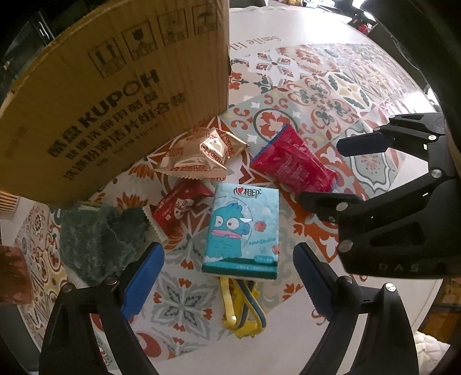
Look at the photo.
> depth check: the teal tissue pack vs the small red wrapper at pixel [165, 215], which is farther
the small red wrapper
> What's the grasp width for the teal tissue pack, in cm?
about 5.0 cm
> The green cloth and the cardboard box at pixel [138, 72]: which of them is farther from the lens?
the green cloth
